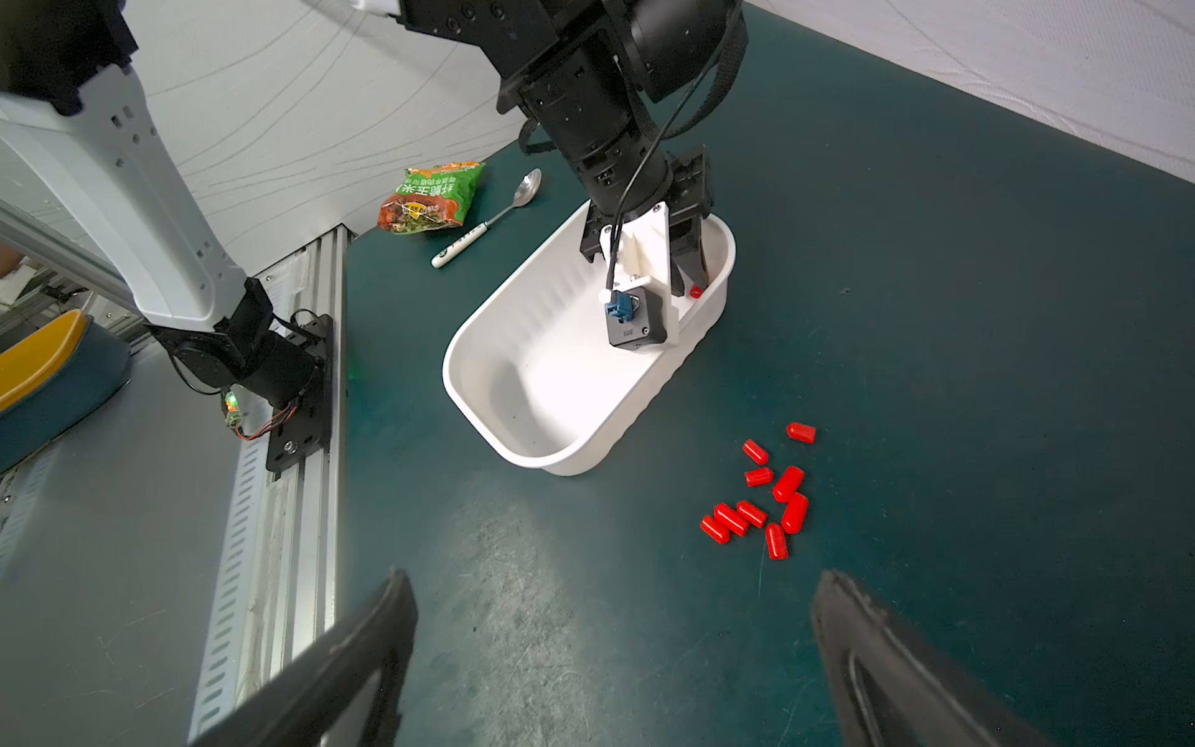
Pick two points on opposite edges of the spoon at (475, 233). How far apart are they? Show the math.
True size ≈ 18.5 cm
Edge pixels: (437, 267), (541, 177)
Size in the image = √((541 - 437)² + (267 - 177)²) = 138 px
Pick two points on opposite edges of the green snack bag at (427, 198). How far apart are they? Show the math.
True size ≈ 12.7 cm
Edge pixels: (383, 203), (474, 193)
Size in the image = √((474 - 383)² + (203 - 193)²) = 92 px
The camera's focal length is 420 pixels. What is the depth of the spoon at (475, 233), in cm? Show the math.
Depth = focal length · true size / size in the image = 420 · 18.5 / 138 = 56.3 cm
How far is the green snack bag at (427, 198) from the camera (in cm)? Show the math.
Depth = focal length · true size / size in the image = 420 · 12.7 / 92 = 58.0 cm
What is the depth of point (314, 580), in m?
0.370
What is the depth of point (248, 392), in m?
0.523
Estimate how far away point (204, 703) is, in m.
0.341
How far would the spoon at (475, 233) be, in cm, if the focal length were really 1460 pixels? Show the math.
Depth = focal length · true size / size in the image = 1460 · 18.5 / 138 = 195.7 cm
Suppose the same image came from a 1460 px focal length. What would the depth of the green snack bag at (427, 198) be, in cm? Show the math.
Depth = focal length · true size / size in the image = 1460 · 12.7 / 92 = 201.5 cm
